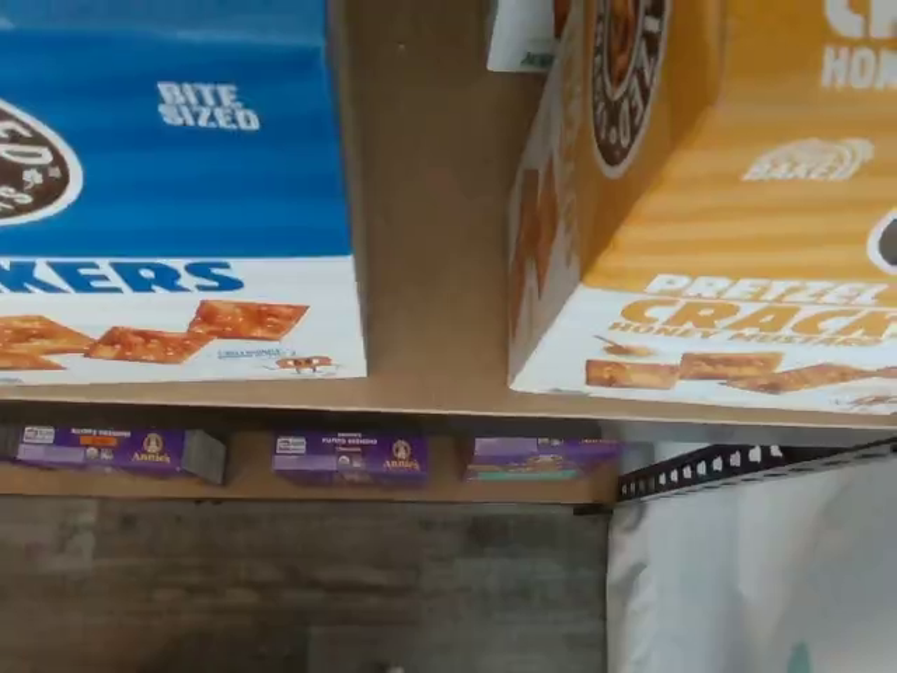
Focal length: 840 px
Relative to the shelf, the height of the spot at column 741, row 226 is 17.1 centimetres.
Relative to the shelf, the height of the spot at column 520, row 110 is 0.0 centimetres.
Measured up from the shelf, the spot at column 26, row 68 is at 20.2 centimetres.
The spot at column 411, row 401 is 0.0 centimetres above the shelf.
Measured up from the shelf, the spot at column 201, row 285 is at 11.6 centimetres.
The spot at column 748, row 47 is 21.2 centimetres above the shelf.
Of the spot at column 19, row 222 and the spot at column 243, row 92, the spot at column 243, row 92 is higher.
